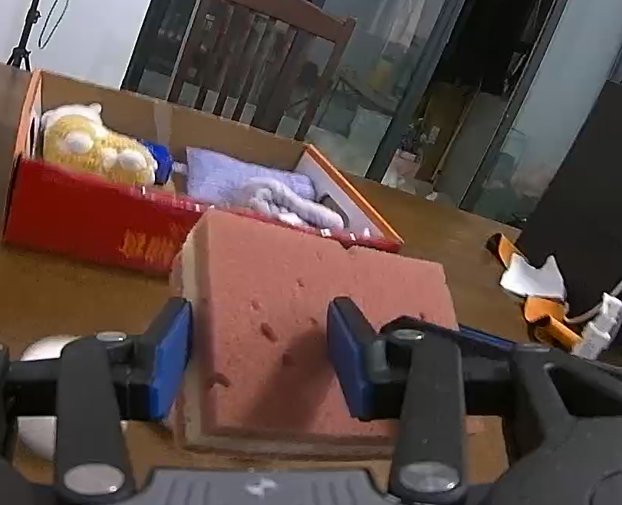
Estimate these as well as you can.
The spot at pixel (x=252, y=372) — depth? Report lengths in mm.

142 millimeters.

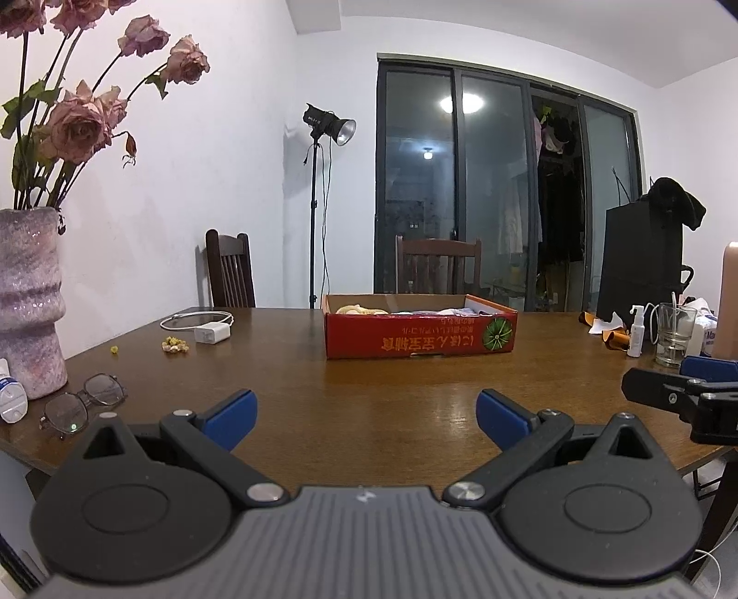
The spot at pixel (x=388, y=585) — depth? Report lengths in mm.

37 millimeters.

